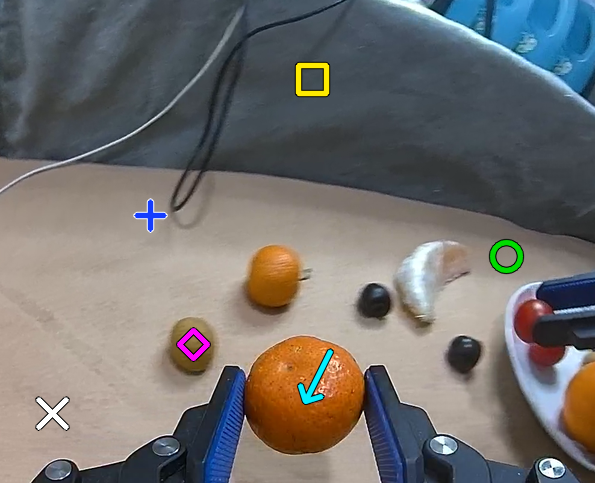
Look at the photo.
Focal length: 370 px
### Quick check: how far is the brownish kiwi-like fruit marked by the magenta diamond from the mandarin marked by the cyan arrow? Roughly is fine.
about 9 centimeters

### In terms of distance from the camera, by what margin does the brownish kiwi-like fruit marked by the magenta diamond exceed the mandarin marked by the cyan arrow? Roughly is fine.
about 7 centimeters

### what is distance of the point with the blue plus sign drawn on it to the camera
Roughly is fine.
about 26 centimeters

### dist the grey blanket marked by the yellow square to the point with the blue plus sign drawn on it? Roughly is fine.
about 17 centimeters

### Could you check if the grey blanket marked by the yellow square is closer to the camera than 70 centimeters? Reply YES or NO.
YES

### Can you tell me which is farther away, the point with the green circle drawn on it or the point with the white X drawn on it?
the point with the green circle drawn on it

